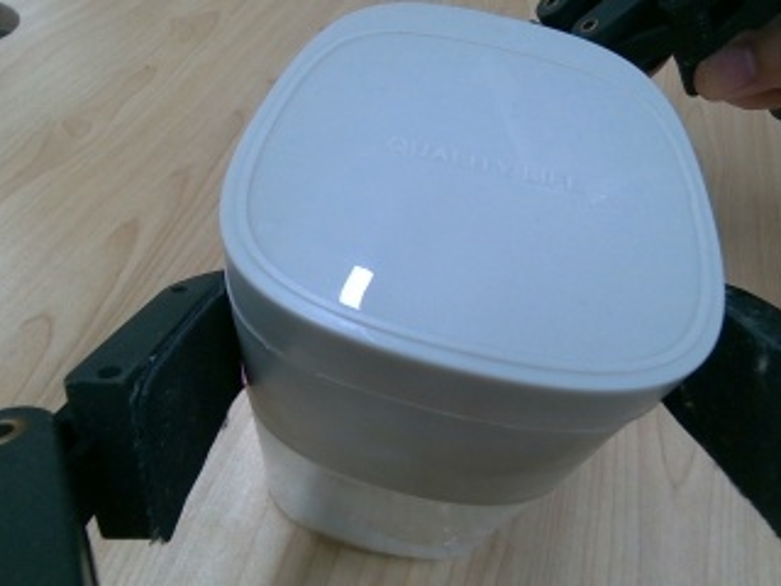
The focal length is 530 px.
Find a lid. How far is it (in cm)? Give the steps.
Location: (467, 213)
Edges: (248, 134), (718, 256)
Apparent size = √((718 − 248)² + (256 − 134)²) = 486 px
Actual size ≈ 6.8 cm
Distance = focal length × actual size / apparent size = 530 × 6.8 / 486 = 7.4 cm
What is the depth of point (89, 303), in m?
0.190
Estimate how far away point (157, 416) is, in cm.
7.0
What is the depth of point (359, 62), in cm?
8.5
